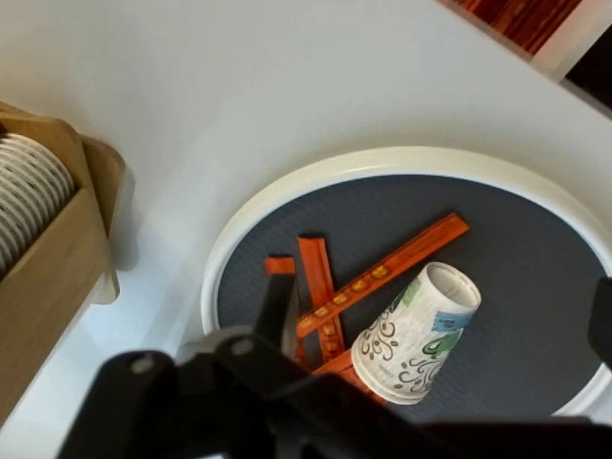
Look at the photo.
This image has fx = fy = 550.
Input: Out of the surface at (43,169) and the surface at (88,439), which one is the farther away?
1: the surface at (88,439)
2: the surface at (43,169)
Output: 2
Input: The surface at (41,381) — depth?
1: 78.3 cm
2: 43.6 cm
Output: 1
Input: Quick one: depth of the surface at (405,271)?
1: 53.8 cm
2: 116.9 cm
Output: 1
Input: How far into the scene is the surface at (358,181), counting from the camera?
1: 88.1 cm
2: 160.7 cm
3: 48.3 cm
4: 293.2 cm
Output: 3
Input: In terms of distance to the camera, which is greater: the surface at (223,129) or the surface at (216,285)?
1: the surface at (223,129)
2: the surface at (216,285)
Output: 2
